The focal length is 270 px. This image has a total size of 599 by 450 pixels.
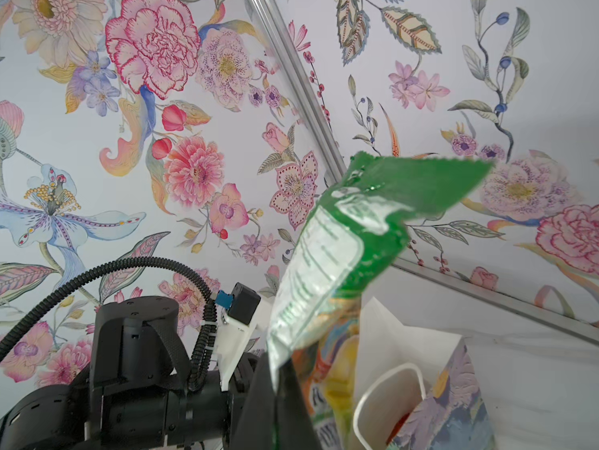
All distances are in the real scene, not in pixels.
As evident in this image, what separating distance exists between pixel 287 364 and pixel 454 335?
27.8cm

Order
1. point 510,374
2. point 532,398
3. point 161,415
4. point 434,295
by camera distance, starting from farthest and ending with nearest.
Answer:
point 434,295 → point 510,374 → point 532,398 → point 161,415

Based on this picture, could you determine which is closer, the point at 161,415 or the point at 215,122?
the point at 161,415

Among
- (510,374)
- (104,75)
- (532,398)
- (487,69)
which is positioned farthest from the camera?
(510,374)

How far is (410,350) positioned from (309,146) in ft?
1.510

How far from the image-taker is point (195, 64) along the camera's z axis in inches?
18.76

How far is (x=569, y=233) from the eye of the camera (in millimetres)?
445

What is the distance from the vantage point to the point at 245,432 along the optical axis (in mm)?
62

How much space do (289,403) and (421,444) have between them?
0.289 metres

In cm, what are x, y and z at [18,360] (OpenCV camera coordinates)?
(-46.7, 21.1, 40.8)

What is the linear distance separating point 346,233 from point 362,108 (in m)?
0.525

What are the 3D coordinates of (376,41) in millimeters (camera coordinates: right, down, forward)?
(123, -280, 441)

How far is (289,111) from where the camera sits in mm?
608

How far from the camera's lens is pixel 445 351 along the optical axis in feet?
1.022

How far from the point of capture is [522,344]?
1.672 ft

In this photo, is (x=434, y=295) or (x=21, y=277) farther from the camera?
(x=434, y=295)

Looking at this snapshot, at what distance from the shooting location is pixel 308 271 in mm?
85

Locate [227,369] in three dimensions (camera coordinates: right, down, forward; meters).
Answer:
(-0.075, 0.138, 0.276)

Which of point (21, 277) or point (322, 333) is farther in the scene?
point (21, 277)

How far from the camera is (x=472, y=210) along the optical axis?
1.746 feet

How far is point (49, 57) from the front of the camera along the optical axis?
35.9 centimetres

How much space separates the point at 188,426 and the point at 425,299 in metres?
0.553

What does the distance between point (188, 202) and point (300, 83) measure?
0.343m
